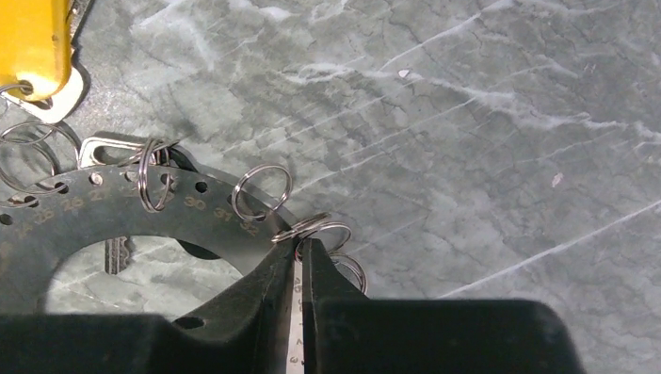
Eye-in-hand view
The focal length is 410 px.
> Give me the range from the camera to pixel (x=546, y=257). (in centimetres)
Approximately 18.1 cm.
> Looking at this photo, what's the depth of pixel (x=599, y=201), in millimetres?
Approximately 173 mm.
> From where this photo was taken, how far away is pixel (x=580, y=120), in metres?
Approximately 0.156 m.
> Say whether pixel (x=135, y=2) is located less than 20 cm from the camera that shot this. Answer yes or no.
Yes.
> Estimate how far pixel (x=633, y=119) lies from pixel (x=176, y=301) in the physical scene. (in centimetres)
Approximately 19.2 cm.
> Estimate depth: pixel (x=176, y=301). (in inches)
Approximately 6.3 in.
